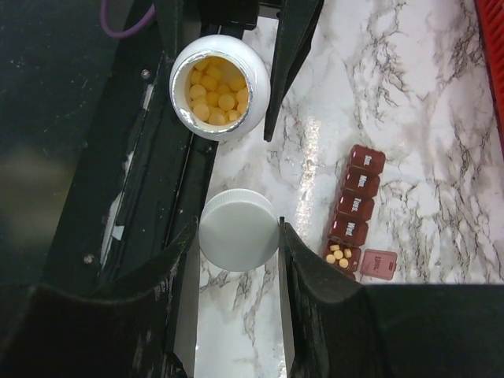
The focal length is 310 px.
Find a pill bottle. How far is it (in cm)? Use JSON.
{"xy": [228, 47], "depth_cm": 13.9}
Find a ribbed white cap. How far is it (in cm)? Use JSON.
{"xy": [239, 224], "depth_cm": 14.0}
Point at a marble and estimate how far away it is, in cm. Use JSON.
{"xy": [390, 80], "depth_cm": 40.8}
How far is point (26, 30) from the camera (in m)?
0.415
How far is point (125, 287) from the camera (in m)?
0.076
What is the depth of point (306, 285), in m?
0.076
